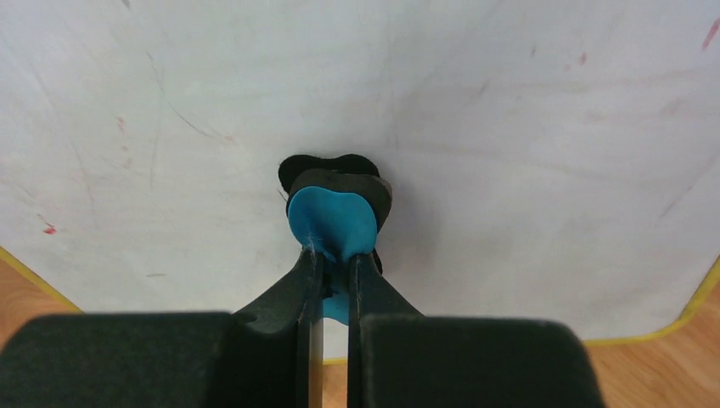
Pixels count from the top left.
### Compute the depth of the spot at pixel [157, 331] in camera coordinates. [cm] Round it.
3 cm.

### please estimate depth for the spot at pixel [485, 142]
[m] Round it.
0.14 m.

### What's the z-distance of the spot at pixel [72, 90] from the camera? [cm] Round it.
13 cm.

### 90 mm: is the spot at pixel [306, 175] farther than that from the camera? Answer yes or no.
Yes.

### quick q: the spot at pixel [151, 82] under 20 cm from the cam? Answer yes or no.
Yes.

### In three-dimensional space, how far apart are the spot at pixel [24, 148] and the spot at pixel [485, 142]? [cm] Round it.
18 cm.

